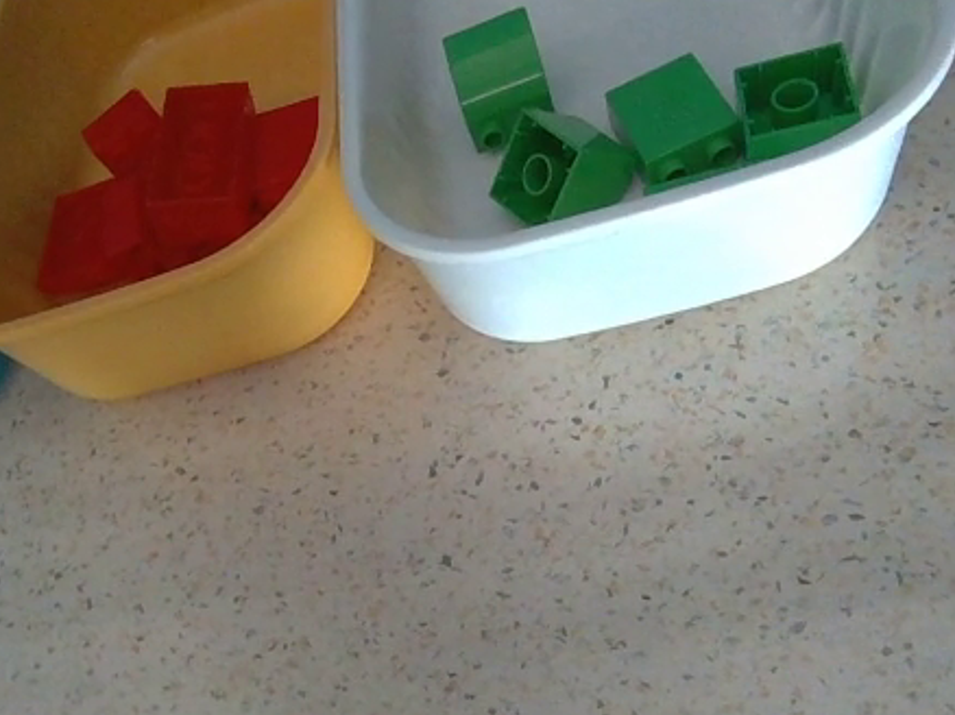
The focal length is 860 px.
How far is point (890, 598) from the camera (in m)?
0.213
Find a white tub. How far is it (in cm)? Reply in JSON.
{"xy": [613, 14], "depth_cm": 32.8}
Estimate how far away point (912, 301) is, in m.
0.244
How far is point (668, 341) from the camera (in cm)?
26.5
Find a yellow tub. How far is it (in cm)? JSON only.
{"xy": [90, 25], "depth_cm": 40.5}
